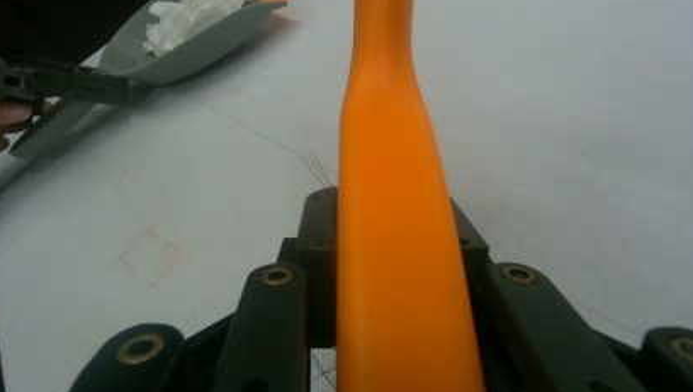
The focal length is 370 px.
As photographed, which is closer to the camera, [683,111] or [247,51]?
[683,111]

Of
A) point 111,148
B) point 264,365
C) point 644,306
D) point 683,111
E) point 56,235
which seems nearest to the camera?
point 264,365

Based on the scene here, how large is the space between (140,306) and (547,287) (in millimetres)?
199

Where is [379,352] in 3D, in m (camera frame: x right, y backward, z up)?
(0.006, -0.062, -0.026)

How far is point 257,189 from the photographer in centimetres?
21.5

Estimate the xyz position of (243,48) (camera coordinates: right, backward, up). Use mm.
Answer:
(-89, -319, 129)

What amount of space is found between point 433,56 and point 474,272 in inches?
7.10

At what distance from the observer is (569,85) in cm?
18.1

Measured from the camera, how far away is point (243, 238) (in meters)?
0.197

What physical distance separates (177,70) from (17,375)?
0.236m

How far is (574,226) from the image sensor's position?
0.143 metres

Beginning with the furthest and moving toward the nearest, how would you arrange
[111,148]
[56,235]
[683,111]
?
1. [111,148]
2. [56,235]
3. [683,111]

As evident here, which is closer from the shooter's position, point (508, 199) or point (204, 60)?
point (508, 199)

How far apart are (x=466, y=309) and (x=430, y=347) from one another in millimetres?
11

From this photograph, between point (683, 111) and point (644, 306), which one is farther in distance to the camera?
point (683, 111)

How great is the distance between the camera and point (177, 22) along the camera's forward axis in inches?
12.44

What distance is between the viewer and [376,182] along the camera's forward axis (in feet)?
0.272

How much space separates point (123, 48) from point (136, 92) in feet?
0.215

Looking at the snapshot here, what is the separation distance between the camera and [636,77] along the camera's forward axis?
171 millimetres

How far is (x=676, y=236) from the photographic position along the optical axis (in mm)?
130

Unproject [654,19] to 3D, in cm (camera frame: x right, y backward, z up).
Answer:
(15.4, -18.6, 8.9)

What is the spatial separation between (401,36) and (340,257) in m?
0.067

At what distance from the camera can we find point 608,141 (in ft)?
0.517
